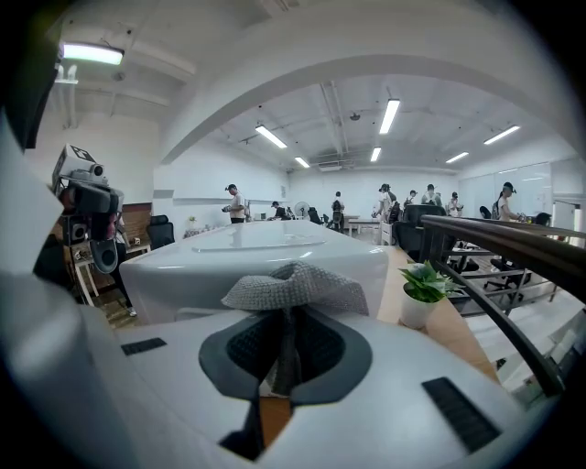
**Question:** Is the grey knitted cloth located at (294, 286) set back farther from the camera than point (211, 194)? Write 1 for yes and 0 for no.
**Answer:** 0

**Question:** Of point (237, 269) and point (243, 320), which is a longer way from the camera?
**Answer:** Of point (237, 269) and point (243, 320), the one farther from the camera is point (237, 269).

**Question:** Say the depth of point (196, 153).
**Answer:** The picture puts point (196, 153) at a depth of 100.2 in.

**Question:** what is distance of point (174, 178) to the camera
**Answer:** Point (174, 178) is at a depth of 86.6 in.

**Question:** Estimate depth: point (287, 114).
**Answer:** The estimated depth of point (287, 114) from the camera is 107.2 in.

**Question:** What depth does the camera see point (287, 245) at?
**Answer:** The estimated depth of point (287, 245) from the camera is 6.6 in.

